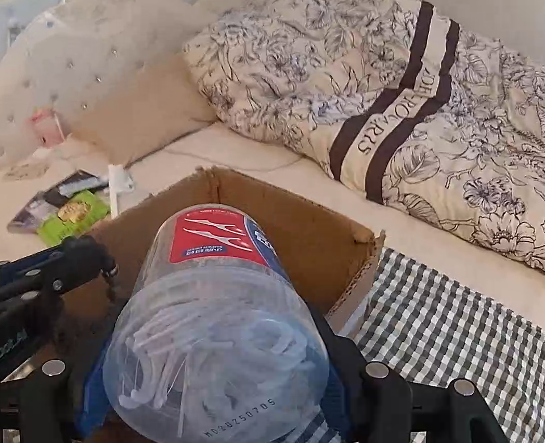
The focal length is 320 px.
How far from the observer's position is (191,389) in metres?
0.072

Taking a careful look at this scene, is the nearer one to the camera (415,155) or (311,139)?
(415,155)

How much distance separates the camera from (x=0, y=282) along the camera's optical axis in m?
0.110

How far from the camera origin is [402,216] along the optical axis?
522 mm

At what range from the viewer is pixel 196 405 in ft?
0.239

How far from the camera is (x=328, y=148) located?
1.986 feet

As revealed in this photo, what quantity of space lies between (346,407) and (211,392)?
34 mm

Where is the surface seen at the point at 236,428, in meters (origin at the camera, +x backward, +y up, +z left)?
(-0.078, -0.059, 0.008)

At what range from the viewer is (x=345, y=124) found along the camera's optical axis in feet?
1.972

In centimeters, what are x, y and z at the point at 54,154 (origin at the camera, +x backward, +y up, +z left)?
(-79.5, 20.9, 65.4)

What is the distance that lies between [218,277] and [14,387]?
0.066 metres

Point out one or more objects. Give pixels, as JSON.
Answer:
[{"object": "clear plastic jar", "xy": [216, 331]}]

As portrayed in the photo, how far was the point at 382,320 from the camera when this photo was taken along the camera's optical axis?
361 mm

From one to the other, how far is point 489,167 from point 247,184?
1.501 ft

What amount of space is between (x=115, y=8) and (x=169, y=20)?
243 mm

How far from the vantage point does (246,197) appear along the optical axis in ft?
1.174

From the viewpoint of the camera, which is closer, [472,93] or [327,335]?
[327,335]

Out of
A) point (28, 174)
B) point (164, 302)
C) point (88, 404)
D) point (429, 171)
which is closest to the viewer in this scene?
point (88, 404)
